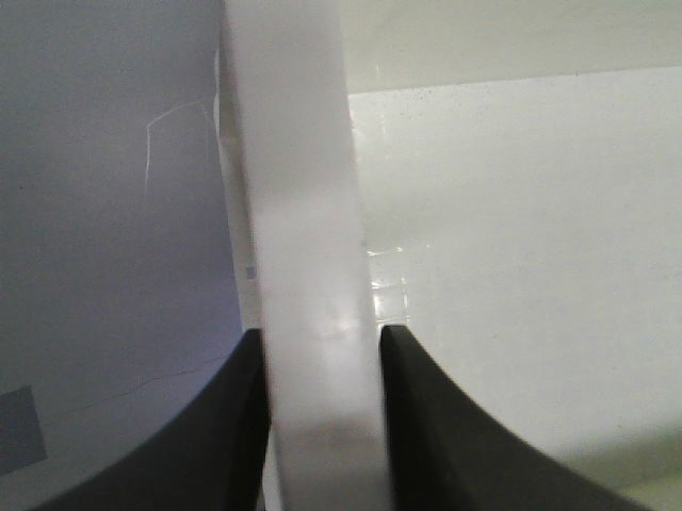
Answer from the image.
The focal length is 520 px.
> Along the viewing direction, how far away is the spot at pixel x=338, y=445? [cm] Reply in plain English.
The spot at pixel x=338, y=445 sits about 8 cm away.
> I want to know how far the spot at pixel x=524, y=323 is from the camera. [cm] Reply in plain English.
31 cm.
> Find which of the spot at pixel x=395, y=194 and the spot at pixel x=299, y=163 lies farther from the camera. Reply in plain English.
The spot at pixel x=395, y=194.
> Estimate the distance that separates the spot at pixel x=484, y=162 and the spot at pixel x=665, y=408. [cm] Reply in plain English.
Approximately 19 cm.
> How far off is the spot at pixel x=191, y=414 from whoever took this picture? [cm] Reply in plain English.
8 cm, roughly.
> The spot at pixel x=484, y=162: less than 50 cm from camera?
yes
> For this image, determine the depth of the spot at pixel x=665, y=408. [cm] Reply in plain English.
It's roughly 32 cm from the lens.
